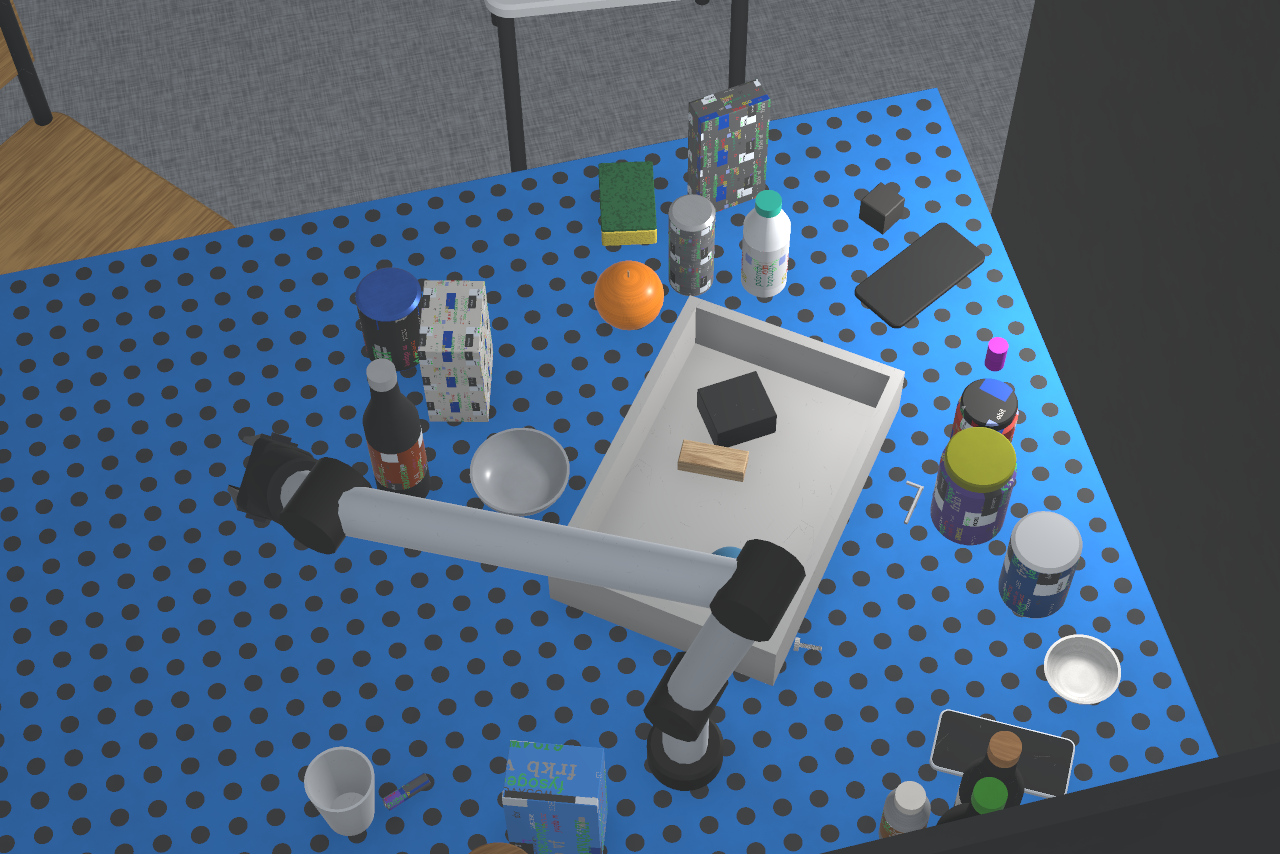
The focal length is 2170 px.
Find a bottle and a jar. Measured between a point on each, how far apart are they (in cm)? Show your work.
Bottle: pixel (394, 435), depth ≈ 228.3 cm
Jar: pixel (973, 486), depth ≈ 226.8 cm
Gap across the image ≈ 61.0 cm
Depth gap = 228.3 - 226.8 = 1.5 cm
Total distance = √(gap across the image² + depth gap²) = √(61.0² + 1.5²) = 61.0 cm
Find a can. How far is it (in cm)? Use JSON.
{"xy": [691, 244], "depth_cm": 246.3}
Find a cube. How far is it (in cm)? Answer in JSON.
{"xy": [881, 208], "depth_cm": 257.3}
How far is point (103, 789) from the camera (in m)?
2.232
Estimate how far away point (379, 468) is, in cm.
234.3
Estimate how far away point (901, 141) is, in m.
2.675
